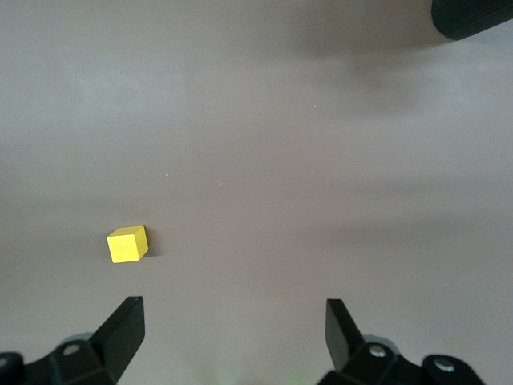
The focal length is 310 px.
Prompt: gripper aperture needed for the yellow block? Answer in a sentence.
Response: My estimate is 6.6 cm.

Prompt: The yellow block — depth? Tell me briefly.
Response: 53.3 cm or so.

